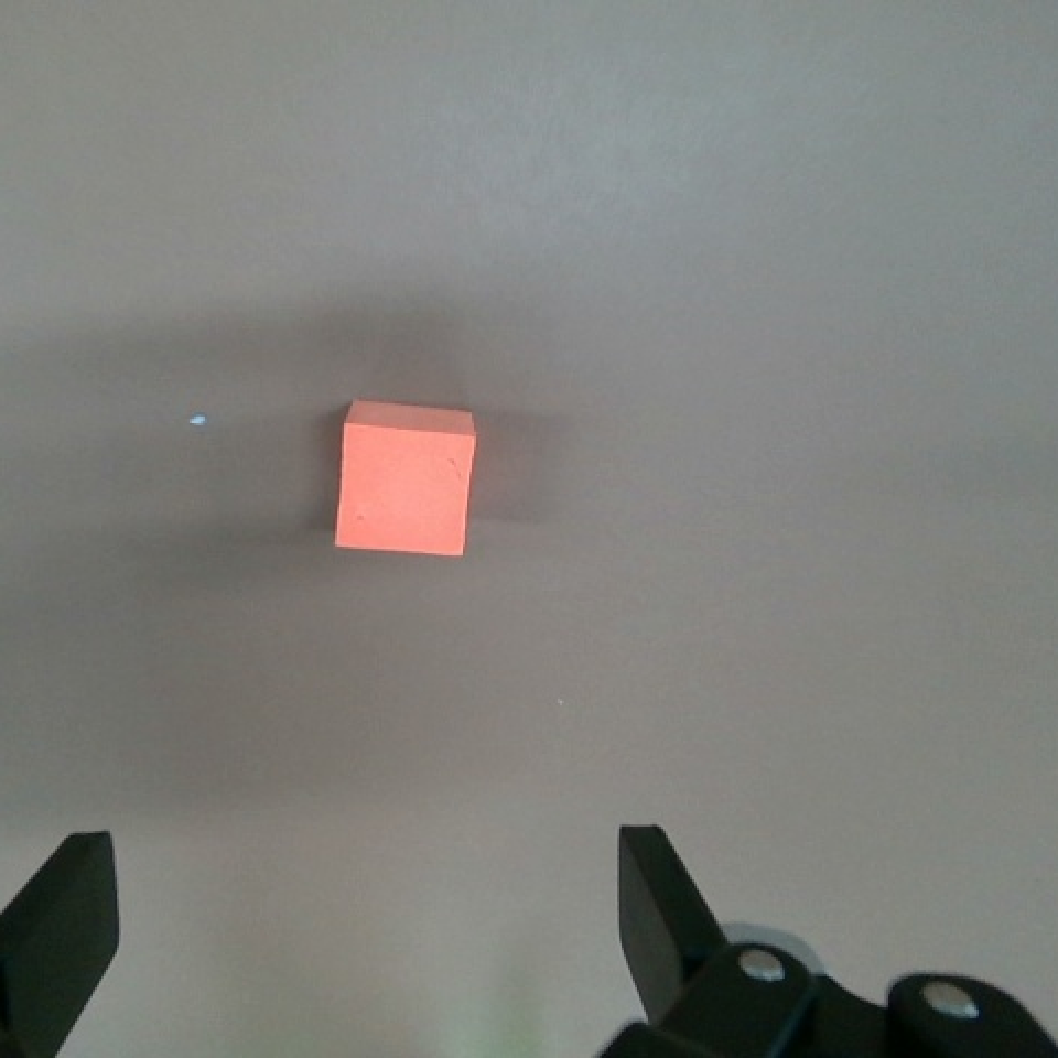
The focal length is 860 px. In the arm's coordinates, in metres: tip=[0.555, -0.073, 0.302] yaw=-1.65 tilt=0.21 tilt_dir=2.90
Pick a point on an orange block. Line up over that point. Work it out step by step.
Orange block: pixel (406, 479)
Going straight down, the gripper lands at: (413, 489)
Offset right in the picture ≈ -0.003 m
Offset up in the picture ≈ 0.005 m
Picture right, in the arm's axes = (cos(yaw), sin(yaw)) = (cos(-1.65), sin(-1.65)) = (-0.079, -0.997)
Picture up, in the arm's axes = (-sin(yaw), cos(yaw)) = (0.997, -0.079)
Move = offset right · picture right + offset up · picture up = -0.003 · (-0.079, -0.997) + 0.005 · (0.997, -0.079) = (0.005, 0.003) m
Target = tip + move = (0.555, -0.073) + (0.005, 0.003) = (0.560, -0.070) m
Length of the move = √(0.005² + 0.003²) = 0.006 m
Lined up before the move (within 0.02 m)? 0.006 < 0.02, so yes
